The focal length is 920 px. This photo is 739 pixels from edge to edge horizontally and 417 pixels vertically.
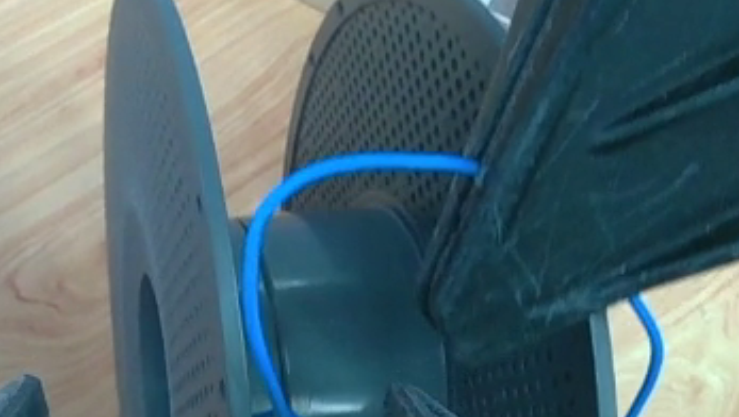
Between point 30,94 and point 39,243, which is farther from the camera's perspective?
point 30,94

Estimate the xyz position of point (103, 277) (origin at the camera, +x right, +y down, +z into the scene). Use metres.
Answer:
(-0.103, 0.027, 0.345)

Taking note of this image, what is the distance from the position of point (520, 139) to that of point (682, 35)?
0.079 feet

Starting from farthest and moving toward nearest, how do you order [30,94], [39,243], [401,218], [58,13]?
[58,13]
[30,94]
[39,243]
[401,218]

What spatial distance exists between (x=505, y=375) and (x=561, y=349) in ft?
0.056

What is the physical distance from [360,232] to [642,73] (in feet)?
0.288

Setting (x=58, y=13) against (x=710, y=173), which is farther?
(x=58, y=13)

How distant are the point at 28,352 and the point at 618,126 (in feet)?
0.833

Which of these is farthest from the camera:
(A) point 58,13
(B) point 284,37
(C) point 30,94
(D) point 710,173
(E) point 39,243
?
(B) point 284,37

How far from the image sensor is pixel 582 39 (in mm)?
129

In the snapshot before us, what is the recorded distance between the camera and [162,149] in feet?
0.555

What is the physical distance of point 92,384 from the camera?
1.058ft

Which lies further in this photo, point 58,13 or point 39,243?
point 58,13

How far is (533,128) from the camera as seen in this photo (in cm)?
13.2

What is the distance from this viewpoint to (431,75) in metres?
0.205

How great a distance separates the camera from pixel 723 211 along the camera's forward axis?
14.0cm

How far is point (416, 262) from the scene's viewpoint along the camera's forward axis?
0.213 m

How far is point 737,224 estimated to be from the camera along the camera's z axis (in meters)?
0.139

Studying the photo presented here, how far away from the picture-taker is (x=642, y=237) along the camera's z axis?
0.140 m

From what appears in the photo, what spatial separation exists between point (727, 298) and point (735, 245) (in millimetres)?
306

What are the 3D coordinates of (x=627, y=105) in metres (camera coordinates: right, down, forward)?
(0.034, -0.014, 0.134)

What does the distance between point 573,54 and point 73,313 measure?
0.834 feet

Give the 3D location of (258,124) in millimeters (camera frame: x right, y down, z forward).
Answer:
(-49, -36, 405)
